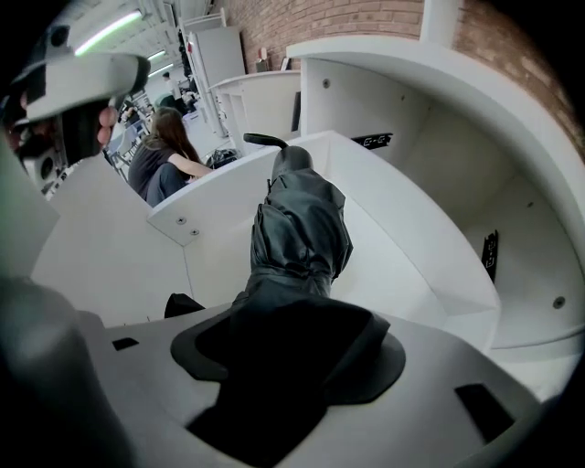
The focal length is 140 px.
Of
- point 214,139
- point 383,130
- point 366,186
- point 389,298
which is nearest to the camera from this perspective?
point 389,298

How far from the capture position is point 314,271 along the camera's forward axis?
0.094 metres

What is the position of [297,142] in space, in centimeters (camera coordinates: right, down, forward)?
(1.0, -12.9, 16.9)

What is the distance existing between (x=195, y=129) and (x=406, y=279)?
120.67 inches

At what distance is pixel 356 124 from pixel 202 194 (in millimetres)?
290

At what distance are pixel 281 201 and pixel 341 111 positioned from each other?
220 mm

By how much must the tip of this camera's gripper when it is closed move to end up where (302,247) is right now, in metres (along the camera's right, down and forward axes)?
(0.015, -0.046, -0.015)

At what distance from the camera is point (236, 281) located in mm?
167

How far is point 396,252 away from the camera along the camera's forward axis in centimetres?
15.8

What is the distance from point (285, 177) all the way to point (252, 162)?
8.1 cm

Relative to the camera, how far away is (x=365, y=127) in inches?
8.62

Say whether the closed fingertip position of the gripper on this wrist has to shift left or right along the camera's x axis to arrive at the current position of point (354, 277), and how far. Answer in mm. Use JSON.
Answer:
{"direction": "right", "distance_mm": 85}

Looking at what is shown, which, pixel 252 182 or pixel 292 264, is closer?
pixel 292 264

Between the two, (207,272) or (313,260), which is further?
(207,272)

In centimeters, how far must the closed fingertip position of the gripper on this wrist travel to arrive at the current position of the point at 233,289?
8.8

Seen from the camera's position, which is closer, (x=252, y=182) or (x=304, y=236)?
(x=304, y=236)

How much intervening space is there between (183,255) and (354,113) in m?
0.377

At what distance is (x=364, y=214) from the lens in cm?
19.0

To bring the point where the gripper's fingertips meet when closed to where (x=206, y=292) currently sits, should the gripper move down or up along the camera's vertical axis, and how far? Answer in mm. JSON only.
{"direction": "down", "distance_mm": 22}

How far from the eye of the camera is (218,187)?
15.6cm

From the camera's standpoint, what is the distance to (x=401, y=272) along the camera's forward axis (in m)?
0.148

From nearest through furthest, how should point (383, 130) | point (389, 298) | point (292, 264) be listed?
point (292, 264), point (389, 298), point (383, 130)

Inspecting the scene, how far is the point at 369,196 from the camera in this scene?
169 millimetres

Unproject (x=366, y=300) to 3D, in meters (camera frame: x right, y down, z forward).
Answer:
(0.089, 0.075, 0.142)

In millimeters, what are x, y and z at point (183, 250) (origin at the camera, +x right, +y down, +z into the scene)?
(-173, 24, 190)

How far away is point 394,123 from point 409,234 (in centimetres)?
31.0

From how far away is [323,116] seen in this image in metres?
0.174
